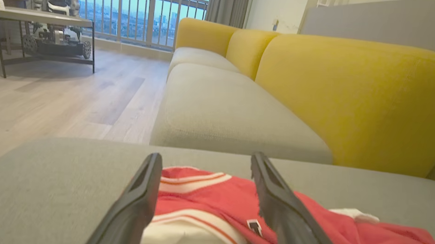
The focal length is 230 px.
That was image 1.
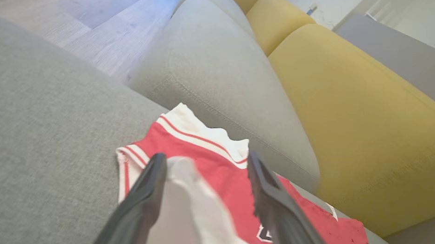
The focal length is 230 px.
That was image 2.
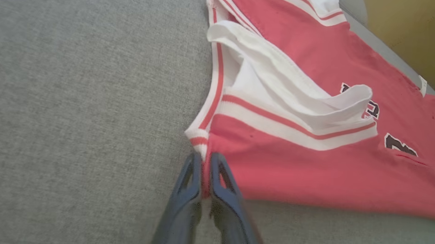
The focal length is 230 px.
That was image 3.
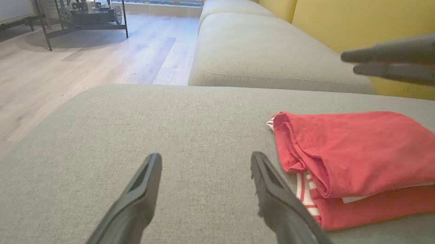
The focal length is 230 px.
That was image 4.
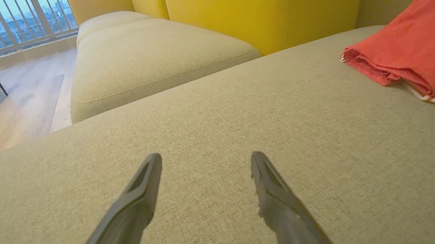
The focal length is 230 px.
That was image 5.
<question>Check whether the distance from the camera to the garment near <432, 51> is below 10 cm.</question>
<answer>Nope.</answer>
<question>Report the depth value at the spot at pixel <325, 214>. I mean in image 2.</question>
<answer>36 cm.</answer>
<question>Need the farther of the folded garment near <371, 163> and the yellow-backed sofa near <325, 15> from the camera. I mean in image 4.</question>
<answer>The yellow-backed sofa.</answer>
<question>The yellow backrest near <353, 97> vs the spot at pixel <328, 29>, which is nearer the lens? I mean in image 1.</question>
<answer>The yellow backrest near <353, 97>.</answer>
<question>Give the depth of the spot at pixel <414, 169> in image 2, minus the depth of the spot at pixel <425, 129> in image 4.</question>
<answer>27 cm.</answer>
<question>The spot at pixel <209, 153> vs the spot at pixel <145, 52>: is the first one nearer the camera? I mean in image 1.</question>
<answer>Yep.</answer>
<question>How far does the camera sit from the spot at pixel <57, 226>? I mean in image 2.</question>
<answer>12 cm.</answer>
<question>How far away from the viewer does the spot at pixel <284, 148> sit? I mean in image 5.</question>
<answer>22 cm.</answer>
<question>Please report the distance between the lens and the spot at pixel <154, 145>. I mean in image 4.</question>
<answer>28 cm.</answer>
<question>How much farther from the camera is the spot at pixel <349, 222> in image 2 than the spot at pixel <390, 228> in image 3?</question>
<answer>19 cm.</answer>
